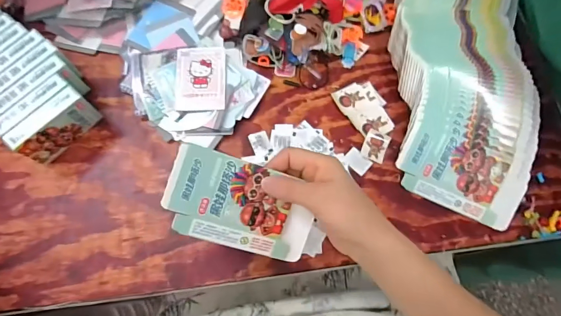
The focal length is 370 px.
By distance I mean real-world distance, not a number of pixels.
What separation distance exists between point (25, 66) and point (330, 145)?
0.376m

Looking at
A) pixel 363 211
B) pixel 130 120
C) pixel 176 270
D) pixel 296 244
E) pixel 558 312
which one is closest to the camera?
pixel 363 211

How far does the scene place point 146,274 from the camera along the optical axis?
41.3 centimetres

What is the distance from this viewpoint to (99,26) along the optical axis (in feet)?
1.639

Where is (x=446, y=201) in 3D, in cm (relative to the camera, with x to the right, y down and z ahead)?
(19.9, 5.2, 44.0)

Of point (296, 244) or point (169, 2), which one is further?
point (169, 2)

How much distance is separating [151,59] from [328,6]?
24.5 cm

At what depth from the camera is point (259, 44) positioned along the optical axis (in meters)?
0.487

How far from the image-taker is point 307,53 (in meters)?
0.473

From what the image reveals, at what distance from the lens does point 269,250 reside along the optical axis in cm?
36.8

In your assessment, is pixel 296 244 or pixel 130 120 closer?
pixel 296 244

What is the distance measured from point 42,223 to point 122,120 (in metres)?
0.154

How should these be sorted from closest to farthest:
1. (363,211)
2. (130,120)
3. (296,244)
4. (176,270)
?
(363,211) < (296,244) < (176,270) < (130,120)

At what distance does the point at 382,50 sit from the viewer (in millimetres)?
508

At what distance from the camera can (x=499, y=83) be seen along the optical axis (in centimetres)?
44.1

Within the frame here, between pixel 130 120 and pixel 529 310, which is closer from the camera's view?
pixel 130 120

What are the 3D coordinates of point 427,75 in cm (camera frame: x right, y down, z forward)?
(17.9, -10.1, 44.5)

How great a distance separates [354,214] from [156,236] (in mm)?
246

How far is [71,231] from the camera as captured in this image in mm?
438

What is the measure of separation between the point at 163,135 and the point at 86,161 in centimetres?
10.3

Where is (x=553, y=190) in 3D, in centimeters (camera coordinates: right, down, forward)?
(33.7, 4.1, 45.1)

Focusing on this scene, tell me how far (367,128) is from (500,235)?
20.1 cm

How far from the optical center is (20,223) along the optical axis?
17.04 inches
